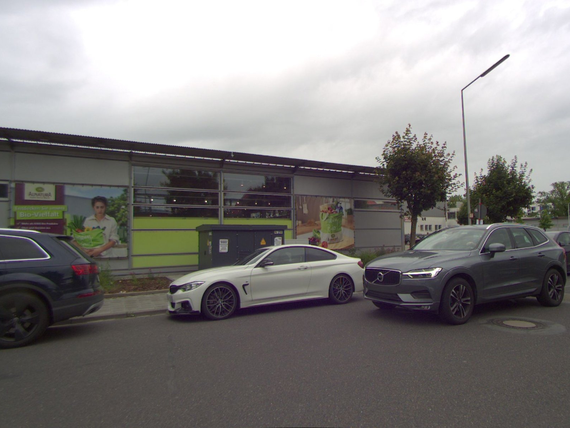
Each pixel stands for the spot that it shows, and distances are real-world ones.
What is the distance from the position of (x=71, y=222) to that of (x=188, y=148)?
513 centimetres

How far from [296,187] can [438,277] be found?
13.1m

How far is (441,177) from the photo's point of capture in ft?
55.4

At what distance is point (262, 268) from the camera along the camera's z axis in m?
7.14

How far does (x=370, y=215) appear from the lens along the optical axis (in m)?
20.3

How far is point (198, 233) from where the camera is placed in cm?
1394

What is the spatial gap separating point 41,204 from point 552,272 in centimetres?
1576

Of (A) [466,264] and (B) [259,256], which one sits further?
(B) [259,256]

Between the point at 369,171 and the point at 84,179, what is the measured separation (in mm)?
14000

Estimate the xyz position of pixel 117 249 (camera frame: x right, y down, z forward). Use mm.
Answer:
(-6611, 1350, 14347)

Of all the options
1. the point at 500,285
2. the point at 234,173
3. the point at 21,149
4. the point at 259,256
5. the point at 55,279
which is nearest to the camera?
the point at 55,279

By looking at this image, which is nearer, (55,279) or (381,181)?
(55,279)

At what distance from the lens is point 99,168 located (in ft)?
46.9

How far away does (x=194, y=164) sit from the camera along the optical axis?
15.8 meters

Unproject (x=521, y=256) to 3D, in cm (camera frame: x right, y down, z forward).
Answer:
(455, 78, 647)

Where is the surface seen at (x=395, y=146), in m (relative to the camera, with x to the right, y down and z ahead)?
(5.50, -3.23, 17.10)

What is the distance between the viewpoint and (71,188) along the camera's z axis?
13.8 meters

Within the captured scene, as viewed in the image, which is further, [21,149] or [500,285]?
[21,149]

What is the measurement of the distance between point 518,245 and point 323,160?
11.7m

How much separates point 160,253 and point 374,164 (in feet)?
35.2

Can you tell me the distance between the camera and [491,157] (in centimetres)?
2318

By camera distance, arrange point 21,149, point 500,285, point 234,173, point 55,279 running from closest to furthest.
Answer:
point 55,279 → point 500,285 → point 21,149 → point 234,173

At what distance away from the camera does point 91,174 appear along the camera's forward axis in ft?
46.4
